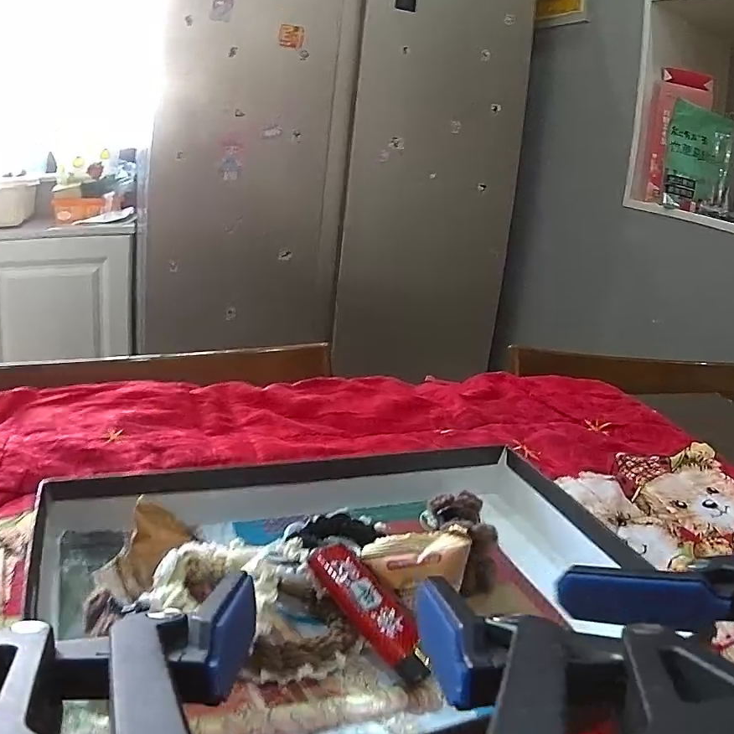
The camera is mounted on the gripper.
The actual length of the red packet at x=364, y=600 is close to 8.1 cm.
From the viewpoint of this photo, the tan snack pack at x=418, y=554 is 30.9 cm away.
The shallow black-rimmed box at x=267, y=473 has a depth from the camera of 38.5 cm.
